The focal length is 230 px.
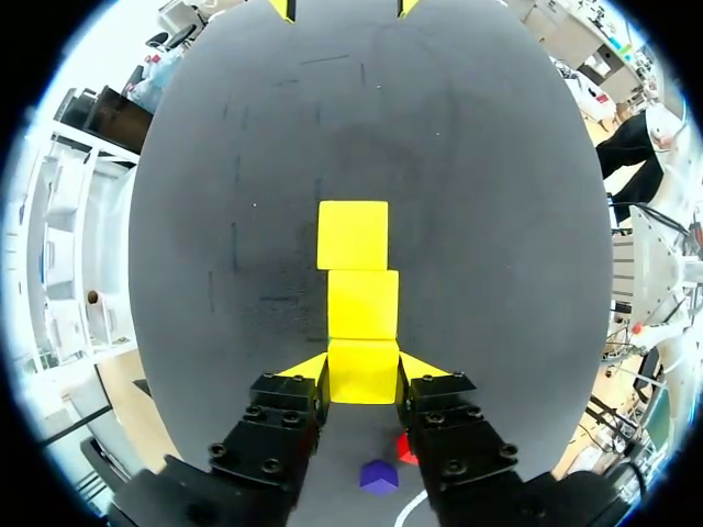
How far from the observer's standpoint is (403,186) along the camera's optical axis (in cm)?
18.6

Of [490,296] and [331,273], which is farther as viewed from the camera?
[490,296]

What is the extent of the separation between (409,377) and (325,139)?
19.9 centimetres

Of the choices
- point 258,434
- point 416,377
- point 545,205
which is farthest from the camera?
point 545,205

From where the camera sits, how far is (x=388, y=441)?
19.2 cm

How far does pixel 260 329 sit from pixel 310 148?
0.173 metres

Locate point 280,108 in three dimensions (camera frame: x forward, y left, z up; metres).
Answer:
(0.188, 0.085, 0.168)

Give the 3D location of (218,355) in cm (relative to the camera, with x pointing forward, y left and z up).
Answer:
(19.6, 15.1, -9.1)

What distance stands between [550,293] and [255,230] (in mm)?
300

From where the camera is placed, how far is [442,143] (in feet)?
0.602

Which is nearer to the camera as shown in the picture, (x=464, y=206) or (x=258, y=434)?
(x=258, y=434)

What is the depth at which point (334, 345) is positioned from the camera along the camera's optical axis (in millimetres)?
97

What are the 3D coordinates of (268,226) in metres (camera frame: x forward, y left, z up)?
(0.191, 0.083, 0.037)

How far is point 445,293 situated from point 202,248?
23.6 cm

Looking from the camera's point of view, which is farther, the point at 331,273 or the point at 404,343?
the point at 404,343

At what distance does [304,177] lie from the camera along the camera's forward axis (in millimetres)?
189

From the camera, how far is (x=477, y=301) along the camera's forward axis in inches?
7.30

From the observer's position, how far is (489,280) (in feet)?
0.606

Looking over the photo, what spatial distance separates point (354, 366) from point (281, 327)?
11.9 centimetres

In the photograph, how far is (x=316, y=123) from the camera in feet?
0.615

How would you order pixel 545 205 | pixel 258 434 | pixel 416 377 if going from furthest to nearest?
pixel 545 205 > pixel 416 377 > pixel 258 434

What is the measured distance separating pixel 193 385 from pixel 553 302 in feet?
1.382

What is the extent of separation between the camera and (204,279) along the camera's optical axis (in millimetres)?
195
